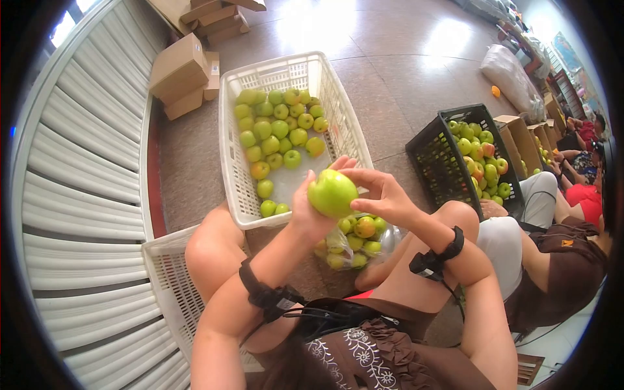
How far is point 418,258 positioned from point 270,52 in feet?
3.998

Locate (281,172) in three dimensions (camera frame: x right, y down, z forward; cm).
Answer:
(-12.7, -6.1, 76.7)

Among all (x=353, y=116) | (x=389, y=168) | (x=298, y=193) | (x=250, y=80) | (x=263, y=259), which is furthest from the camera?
(x=389, y=168)

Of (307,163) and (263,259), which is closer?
(263,259)

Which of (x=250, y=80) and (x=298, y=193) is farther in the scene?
(x=250, y=80)

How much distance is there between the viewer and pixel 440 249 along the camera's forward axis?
0.862 ft

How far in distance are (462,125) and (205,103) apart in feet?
3.803

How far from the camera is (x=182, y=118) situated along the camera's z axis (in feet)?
2.695

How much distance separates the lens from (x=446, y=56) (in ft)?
3.308

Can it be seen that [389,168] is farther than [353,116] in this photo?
Yes

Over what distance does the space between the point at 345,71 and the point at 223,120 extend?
67.7cm

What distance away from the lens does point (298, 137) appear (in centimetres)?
73.9

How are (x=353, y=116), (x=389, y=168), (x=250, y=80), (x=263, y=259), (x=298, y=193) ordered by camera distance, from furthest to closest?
1. (x=389, y=168)
2. (x=250, y=80)
3. (x=353, y=116)
4. (x=298, y=193)
5. (x=263, y=259)

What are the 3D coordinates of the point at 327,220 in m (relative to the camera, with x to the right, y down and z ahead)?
(0.021, 0.049, 0.300)

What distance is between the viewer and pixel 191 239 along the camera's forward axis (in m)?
0.286

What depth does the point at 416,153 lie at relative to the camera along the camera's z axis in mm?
758

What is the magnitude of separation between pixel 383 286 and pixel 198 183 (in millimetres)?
802

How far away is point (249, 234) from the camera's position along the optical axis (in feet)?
2.377

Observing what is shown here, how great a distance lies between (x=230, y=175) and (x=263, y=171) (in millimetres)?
205

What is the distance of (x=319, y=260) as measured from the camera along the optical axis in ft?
2.325

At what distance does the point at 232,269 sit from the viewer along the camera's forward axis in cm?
27.3

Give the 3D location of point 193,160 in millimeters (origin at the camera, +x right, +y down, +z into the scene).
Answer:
(-553, -125, 788)

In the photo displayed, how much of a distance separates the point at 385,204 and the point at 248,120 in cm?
58.2
